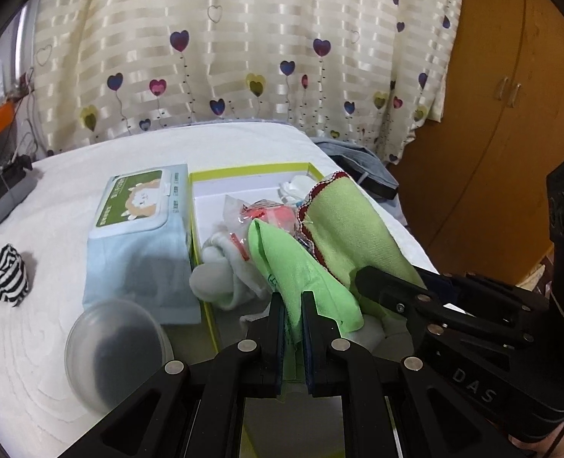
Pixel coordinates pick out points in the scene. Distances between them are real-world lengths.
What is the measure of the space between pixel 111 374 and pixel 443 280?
0.199 metres

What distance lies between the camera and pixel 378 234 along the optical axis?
13.0 cm

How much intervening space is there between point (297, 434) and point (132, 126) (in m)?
0.688

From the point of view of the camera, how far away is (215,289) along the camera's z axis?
13.5cm

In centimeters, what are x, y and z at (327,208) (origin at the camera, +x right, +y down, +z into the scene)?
(2.8, -1.3, 14.3)

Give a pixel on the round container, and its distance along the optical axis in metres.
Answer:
(115, 353), 0.090 metres

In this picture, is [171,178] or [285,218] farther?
[171,178]

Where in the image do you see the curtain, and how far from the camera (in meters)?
(252, 55), 0.516 meters

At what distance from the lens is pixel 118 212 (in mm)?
138

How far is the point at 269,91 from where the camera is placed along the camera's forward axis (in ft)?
1.991

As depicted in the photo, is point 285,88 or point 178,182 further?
point 285,88

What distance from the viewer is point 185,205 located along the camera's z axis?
0.173 metres

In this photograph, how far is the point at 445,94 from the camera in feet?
2.068

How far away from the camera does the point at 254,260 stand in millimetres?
127

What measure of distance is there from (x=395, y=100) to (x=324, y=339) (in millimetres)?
924

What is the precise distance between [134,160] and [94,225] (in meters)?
0.243

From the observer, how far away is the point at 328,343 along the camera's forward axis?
0.076 meters

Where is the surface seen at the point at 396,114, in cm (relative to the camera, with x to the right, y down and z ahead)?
(43.0, -44.3, 74.5)

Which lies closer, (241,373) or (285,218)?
(241,373)
